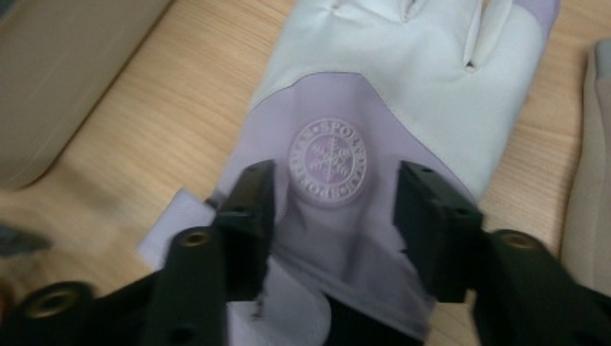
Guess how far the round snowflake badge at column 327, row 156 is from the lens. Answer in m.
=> Depth: 0.092 m.
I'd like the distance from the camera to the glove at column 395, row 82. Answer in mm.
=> Estimated at 112 mm.
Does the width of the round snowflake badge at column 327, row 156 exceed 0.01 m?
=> Yes.
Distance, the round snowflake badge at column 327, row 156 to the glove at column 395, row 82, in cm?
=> It's about 4.3 cm.
